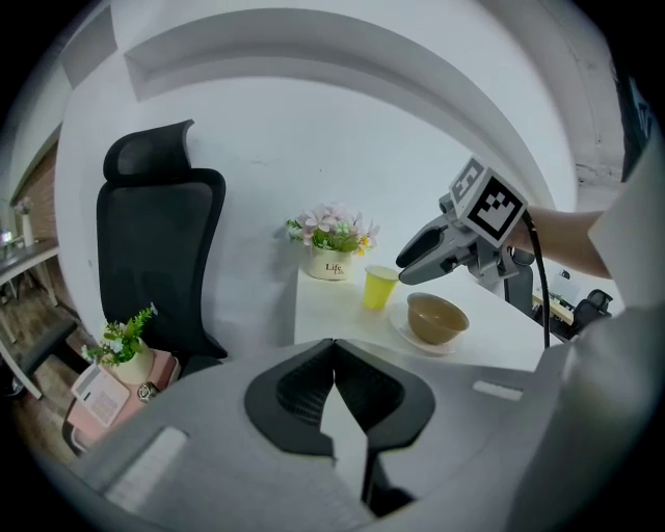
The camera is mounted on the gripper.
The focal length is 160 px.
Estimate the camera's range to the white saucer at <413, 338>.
Around 9.2 inches.
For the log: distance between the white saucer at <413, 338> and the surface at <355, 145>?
Around 20.2 inches.
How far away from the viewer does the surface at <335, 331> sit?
Around 9.3 inches.
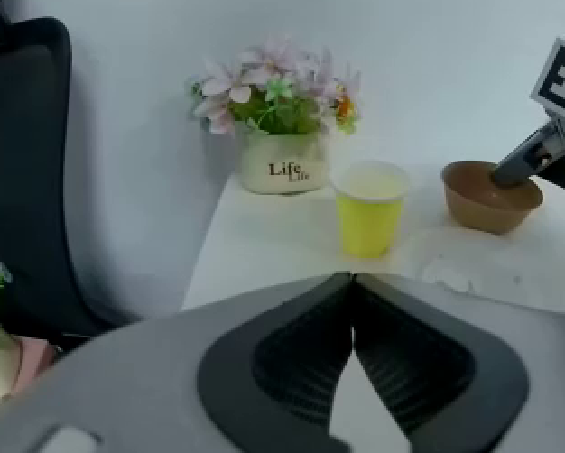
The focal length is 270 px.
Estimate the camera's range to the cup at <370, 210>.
Around 8.6 inches.
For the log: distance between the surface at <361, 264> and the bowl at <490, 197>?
Around 7.4 inches.
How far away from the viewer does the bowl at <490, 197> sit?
Around 10.7 inches.
